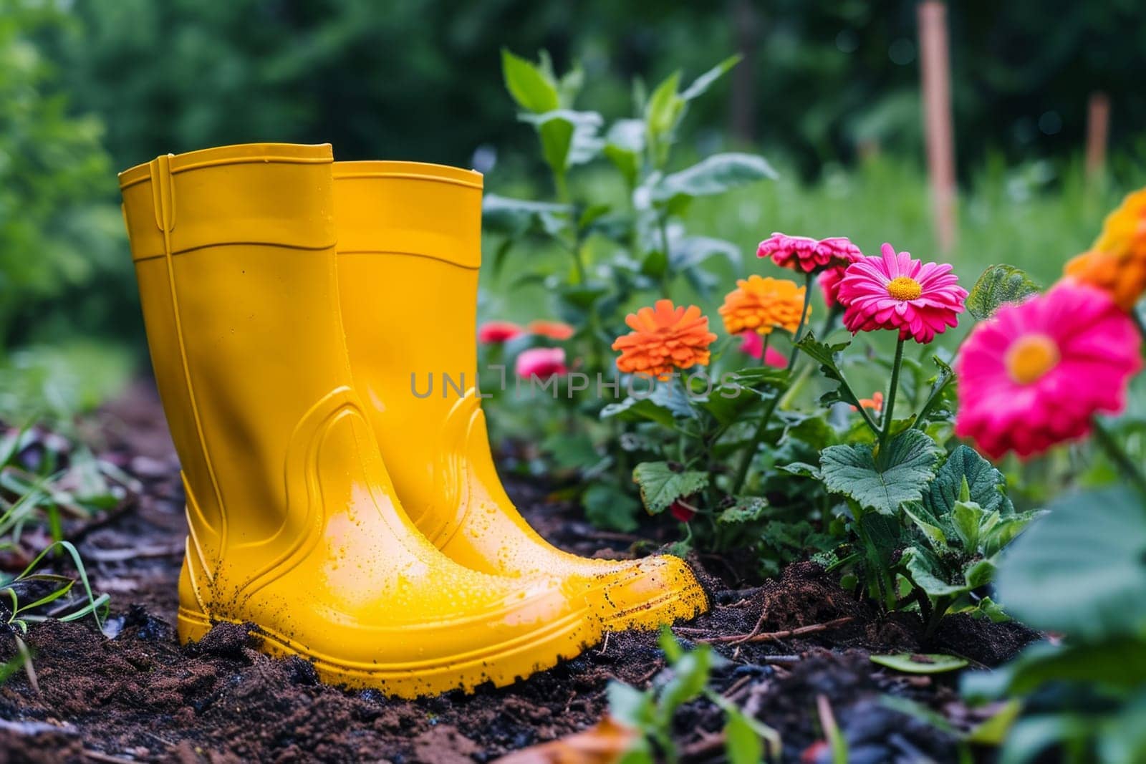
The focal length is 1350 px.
I'd like the distance from the camera to the boot sole located at x=425, y=672. Give it in meters. Answer in JSON. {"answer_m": 0.673}
I'd like the distance from the camera to the boot shaft located at x=238, y=320. Give it in meters. Answer in JSON. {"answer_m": 0.738}
I'd like the distance from the camera to the twig on soil located at x=781, y=634. Give it in meters. Answer in JSON. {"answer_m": 0.681}
